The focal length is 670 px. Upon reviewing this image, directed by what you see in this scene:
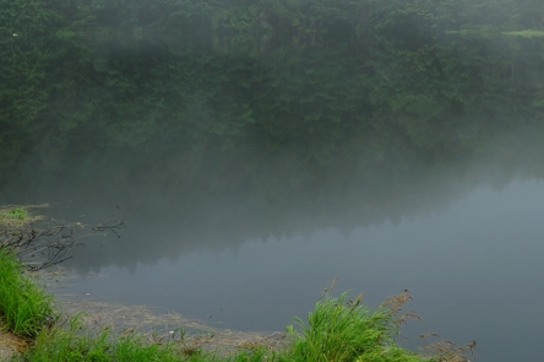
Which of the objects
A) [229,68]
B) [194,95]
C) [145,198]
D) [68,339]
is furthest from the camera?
[229,68]

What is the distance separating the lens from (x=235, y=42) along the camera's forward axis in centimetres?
7115

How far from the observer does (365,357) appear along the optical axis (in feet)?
23.2

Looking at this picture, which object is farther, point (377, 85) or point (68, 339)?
point (377, 85)

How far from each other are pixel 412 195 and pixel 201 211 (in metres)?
4.86

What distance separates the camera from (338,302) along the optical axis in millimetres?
8175

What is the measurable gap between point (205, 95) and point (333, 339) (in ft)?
85.9

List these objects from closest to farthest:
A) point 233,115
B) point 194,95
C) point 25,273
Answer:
point 25,273
point 233,115
point 194,95

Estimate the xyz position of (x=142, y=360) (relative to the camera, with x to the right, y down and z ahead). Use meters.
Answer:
(-1.27, 1.81, 7.50)

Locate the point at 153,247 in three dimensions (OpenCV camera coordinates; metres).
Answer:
(-2.07, 1.15, 12.97)

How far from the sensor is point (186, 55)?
5422 centimetres

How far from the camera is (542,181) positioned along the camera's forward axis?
16788 millimetres

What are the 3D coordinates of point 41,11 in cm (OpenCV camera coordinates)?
(-2563, -1941, 7959)

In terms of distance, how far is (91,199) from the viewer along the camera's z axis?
16.3 meters

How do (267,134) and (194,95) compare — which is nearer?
(267,134)

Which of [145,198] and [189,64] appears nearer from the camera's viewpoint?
[145,198]

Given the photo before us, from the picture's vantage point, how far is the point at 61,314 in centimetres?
954

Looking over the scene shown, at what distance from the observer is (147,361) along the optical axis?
744cm

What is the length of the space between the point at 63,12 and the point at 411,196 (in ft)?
250

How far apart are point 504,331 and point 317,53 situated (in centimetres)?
5048

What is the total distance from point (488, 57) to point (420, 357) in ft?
157

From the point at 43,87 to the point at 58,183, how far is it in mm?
18803

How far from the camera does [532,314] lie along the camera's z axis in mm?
9353
